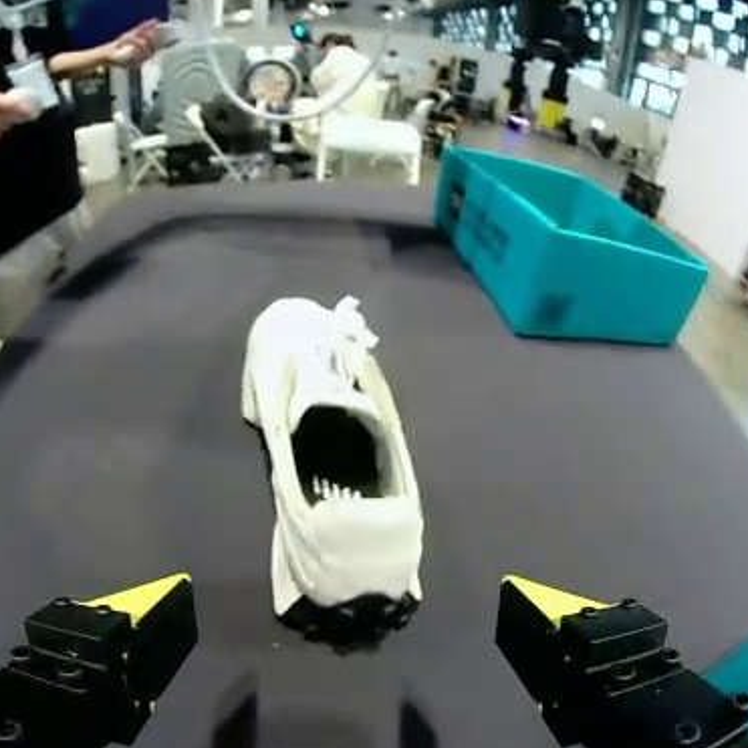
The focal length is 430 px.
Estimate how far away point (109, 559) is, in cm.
25.7
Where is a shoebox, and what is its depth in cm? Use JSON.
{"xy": [573, 265], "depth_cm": 38.7}
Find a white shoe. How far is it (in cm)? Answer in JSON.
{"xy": [349, 517], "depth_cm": 17.3}
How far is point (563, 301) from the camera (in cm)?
42.5
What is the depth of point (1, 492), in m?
0.277
